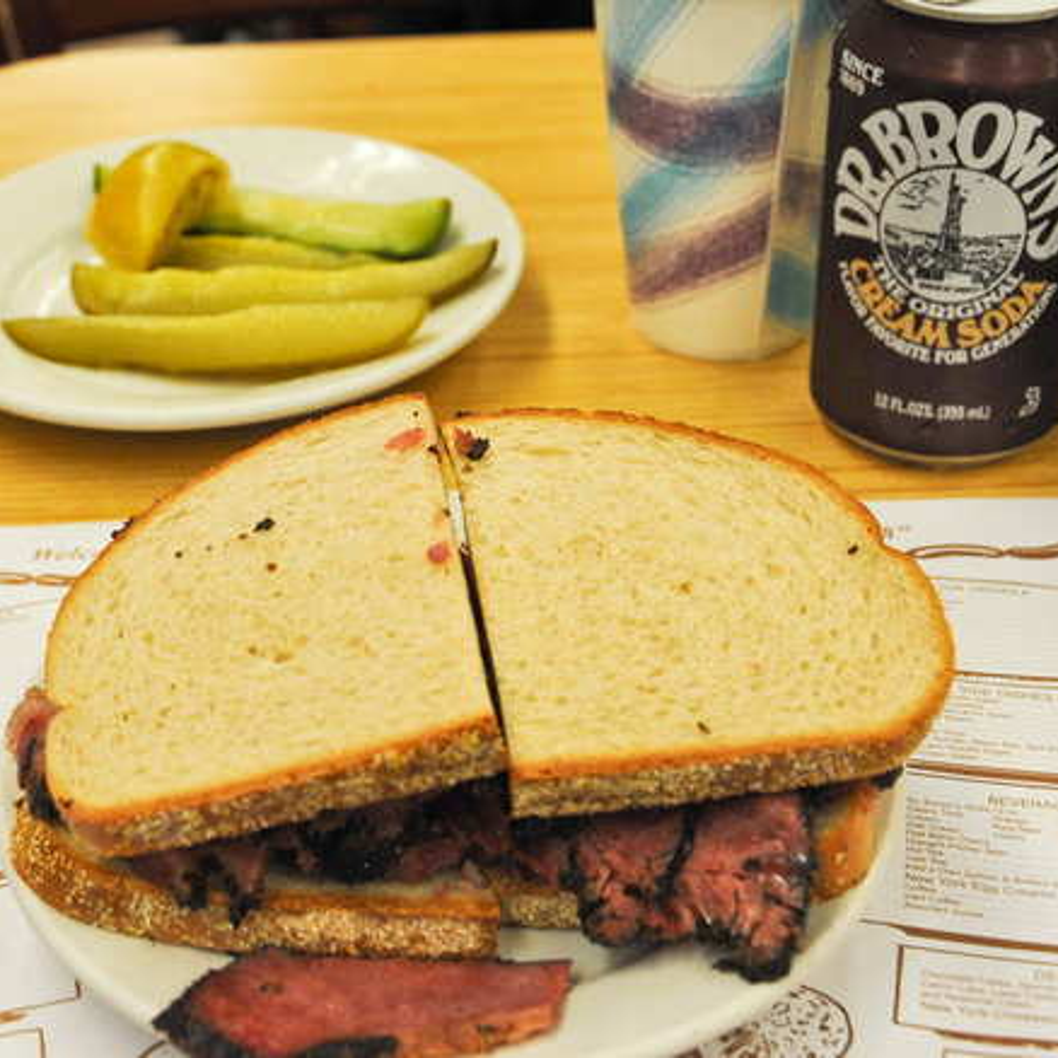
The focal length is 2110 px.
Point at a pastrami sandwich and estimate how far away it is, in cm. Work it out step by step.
Pixel: (481, 694)
Edge pixels: (18, 730), (945, 650)
Apparent span = sqrt((945 - 18)^2 + (730 - 650)^2) = 930 px
True span: about 15.8 cm
Distance from the camera = focal length * true span / apparent span = 2110 * 15.8 / 930 = 35.8 cm
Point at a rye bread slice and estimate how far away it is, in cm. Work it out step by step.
Pixel: (687, 614)
Edge pixels: (464, 513), (933, 716)
Apparent span = sqrt((933 - 464)^2 + (716 - 513)^2) = 511 px
True span: about 9.0 cm
Distance from the camera = focal length * true span / apparent span = 2110 * 9.0 / 511 = 37.2 cm
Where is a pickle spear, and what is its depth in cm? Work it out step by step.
Pixel: (271, 283)
Edge pixels: (78, 293), (484, 269)
Apparent span = sqrt((484 - 78)^2 + (293 - 269)^2) = 407 px
True span: about 9.6 cm
Distance from the camera = focal length * true span / apparent span = 2110 * 9.6 / 407 = 49.8 cm
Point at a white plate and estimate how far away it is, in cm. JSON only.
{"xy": [49, 237], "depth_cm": 53.7}
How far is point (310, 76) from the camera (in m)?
0.65
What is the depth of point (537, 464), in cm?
40.7
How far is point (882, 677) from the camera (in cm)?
36.3
